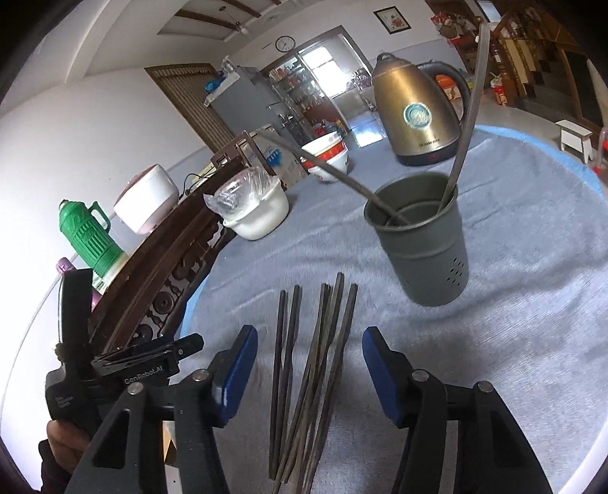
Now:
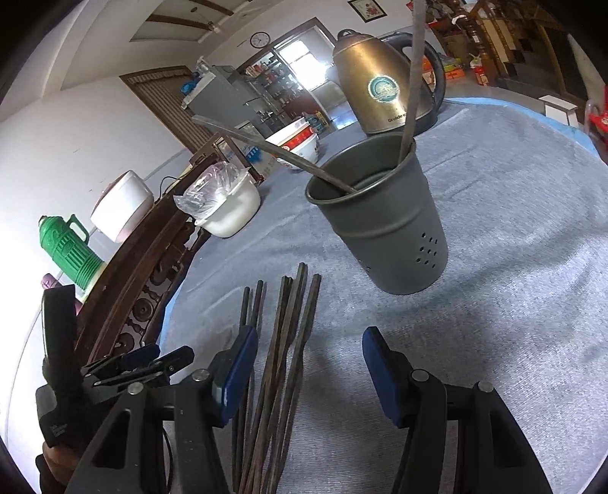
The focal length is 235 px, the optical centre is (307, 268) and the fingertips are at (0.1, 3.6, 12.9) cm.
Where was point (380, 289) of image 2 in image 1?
[412, 300]
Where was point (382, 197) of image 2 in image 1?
[429, 230]
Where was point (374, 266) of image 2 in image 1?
[412, 281]
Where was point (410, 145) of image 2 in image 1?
[453, 189]
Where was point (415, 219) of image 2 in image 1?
[450, 247]
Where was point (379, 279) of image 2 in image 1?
[414, 292]
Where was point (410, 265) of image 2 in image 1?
[442, 283]
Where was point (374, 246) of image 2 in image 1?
[415, 266]
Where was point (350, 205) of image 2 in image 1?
[404, 234]
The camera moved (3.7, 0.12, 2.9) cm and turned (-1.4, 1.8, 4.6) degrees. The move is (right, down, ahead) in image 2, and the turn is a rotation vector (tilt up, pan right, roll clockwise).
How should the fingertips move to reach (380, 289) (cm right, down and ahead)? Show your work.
Match in image 1: (412, 300)
Lens distortion: too large to triangulate
Depth by eye ~ 18.2 cm
Right of the camera ~ 5.9 cm
Down from the camera ~ 1.7 cm
From the fingertips = (right, down, depth) - fingertips = (5.9, 1.7, 18.2) - (0.1, 3.6, 12.9) = (5.8, -1.9, 5.3) cm
Is that point where the fingertips would close? no
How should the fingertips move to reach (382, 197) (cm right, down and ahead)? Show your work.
Match in image 1: (429, 230)
Lens distortion: too large to triangulate
Depth by eye ~ 11.4 cm
Right of the camera ~ 3.9 cm
Down from the camera ~ -3.7 cm
From the fingertips = (right, down, depth) - fingertips = (3.9, -3.7, 11.4) - (0.1, 3.6, 12.9) = (3.8, -7.3, -1.5) cm
Is that point where the fingertips would close? no
